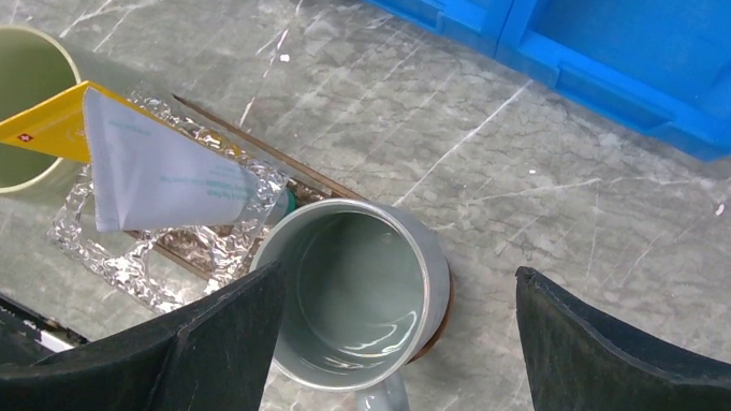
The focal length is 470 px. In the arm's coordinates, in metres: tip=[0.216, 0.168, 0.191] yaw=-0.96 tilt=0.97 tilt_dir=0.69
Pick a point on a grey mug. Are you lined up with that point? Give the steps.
Grey mug: pixel (360, 282)
Spot straight below the gripper: (419, 270)
Error right in the picture: about -0.047 m
Error up in the picture: about -0.010 m
Picture right, in the arm's axes = (cos(yaw), sin(yaw)) = (cos(-0.96), sin(-0.96)) = (0.574, -0.819)
Picture up, in the arm's axes = (-sin(yaw), cos(yaw)) = (0.819, 0.574)
Move = error right * picture right + error up * picture up = -0.047 * (0.574, -0.819) + (-0.010) * (0.819, 0.574) = (-0.035, 0.033) m
Target = tip + move = (0.216, 0.168) + (-0.035, 0.033) = (0.181, 0.201) m
Distance to move = sqrt((-0.035)^2 + 0.033^2) = 0.048 m
Lined up (within 0.02 m)? 0.048 >= 0.02, so no
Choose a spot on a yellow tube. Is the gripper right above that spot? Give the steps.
Yellow tube: pixel (43, 126)
Spot straight below the gripper: (419, 270)
Error right in the picture: about -0.137 m
Error up in the picture: about 0.055 m
Picture right, in the arm's axes = (cos(yaw), sin(yaw)) = (cos(-0.96), sin(-0.96)) = (0.574, -0.819)
Picture up, in the arm's axes = (-sin(yaw), cos(yaw)) = (0.819, 0.574)
Move = error right * picture right + error up * picture up = -0.137 * (0.574, -0.819) + 0.055 * (0.819, 0.574) = (-0.034, 0.144) m
Target = tip + move = (0.216, 0.168) + (-0.034, 0.144) = (0.182, 0.312) m
Distance to move = sqrt((-0.034)^2 + 0.144^2) = 0.148 m
Lined up (within 0.02 m)? 0.148 >= 0.02, so no
